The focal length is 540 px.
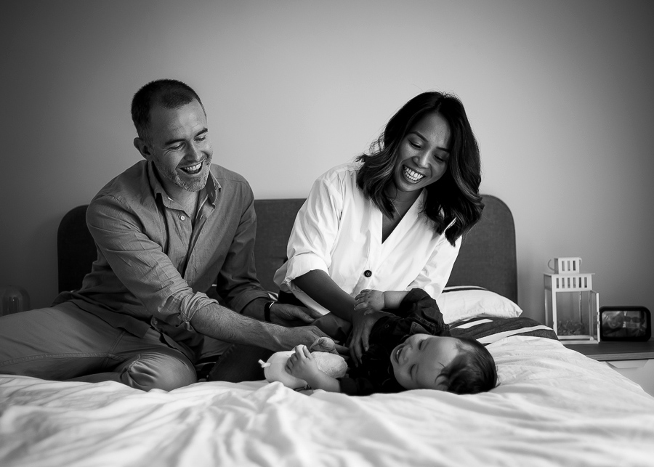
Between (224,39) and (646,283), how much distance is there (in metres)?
2.85

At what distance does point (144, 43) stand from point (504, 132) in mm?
2131

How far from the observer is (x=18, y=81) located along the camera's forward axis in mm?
3053

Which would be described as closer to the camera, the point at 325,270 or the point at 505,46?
the point at 325,270

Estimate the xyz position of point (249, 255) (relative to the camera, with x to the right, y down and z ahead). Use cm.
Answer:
(-32, 9, 221)

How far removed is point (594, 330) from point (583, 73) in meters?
1.47

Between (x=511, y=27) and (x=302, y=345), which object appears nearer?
(x=302, y=345)

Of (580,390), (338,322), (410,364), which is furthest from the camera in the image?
(338,322)

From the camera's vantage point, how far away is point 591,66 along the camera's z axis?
3.11 meters

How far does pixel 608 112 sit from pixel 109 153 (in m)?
2.91

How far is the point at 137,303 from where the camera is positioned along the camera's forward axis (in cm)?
204

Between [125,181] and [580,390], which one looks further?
[125,181]

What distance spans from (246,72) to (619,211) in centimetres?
233

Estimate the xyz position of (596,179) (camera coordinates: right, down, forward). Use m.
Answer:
(1.58, -0.32, 3.15)

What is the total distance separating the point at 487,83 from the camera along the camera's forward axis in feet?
10.2

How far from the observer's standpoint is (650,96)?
3.12m

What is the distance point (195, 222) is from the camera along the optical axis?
2043 millimetres

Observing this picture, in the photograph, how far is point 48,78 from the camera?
3053 millimetres

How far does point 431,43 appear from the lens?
10.1ft

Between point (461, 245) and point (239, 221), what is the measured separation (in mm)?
1362

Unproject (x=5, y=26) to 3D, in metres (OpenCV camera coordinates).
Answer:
(-1.82, -1.17, 3.03)

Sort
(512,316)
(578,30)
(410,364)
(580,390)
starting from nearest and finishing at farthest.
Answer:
(580,390) < (410,364) < (512,316) < (578,30)

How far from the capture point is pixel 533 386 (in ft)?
4.11
